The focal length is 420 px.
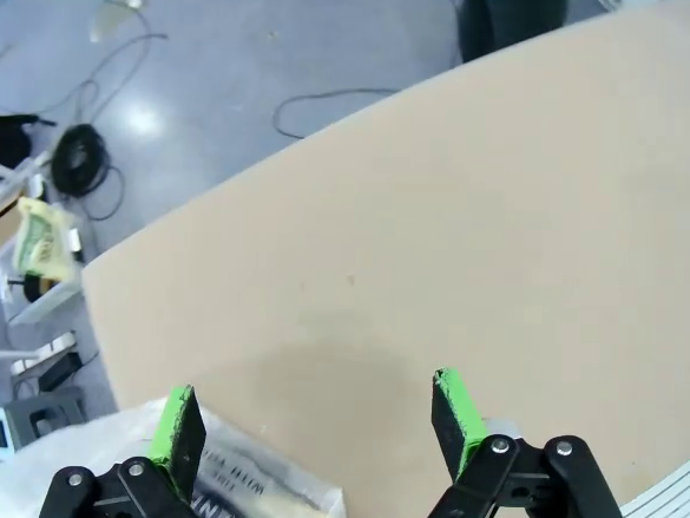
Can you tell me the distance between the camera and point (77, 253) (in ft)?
5.448

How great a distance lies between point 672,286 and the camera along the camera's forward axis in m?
0.407

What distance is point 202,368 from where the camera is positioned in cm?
50.6

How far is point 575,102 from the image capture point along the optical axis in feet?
1.542

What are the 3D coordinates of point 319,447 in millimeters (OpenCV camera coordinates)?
(-30, 219, 461)

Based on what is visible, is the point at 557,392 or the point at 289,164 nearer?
the point at 557,392

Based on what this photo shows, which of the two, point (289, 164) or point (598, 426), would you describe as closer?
point (598, 426)

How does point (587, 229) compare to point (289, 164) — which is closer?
point (587, 229)

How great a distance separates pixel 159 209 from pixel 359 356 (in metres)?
1.479

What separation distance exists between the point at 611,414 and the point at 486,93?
0.418 metres

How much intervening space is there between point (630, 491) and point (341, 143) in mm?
565

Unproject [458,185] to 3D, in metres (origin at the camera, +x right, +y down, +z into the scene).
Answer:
(0.132, -0.087, 0.483)

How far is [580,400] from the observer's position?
0.411 m

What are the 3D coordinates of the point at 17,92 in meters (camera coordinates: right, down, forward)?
(-2.175, -1.159, 2.095)

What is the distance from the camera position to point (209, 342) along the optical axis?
510 mm

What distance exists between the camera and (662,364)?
39.6 centimetres

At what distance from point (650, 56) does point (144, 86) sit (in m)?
2.042

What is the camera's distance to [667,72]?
17.61 inches

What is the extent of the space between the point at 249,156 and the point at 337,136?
1.178 meters

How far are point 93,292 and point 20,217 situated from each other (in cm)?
165.1

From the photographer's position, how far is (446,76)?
1.679 feet
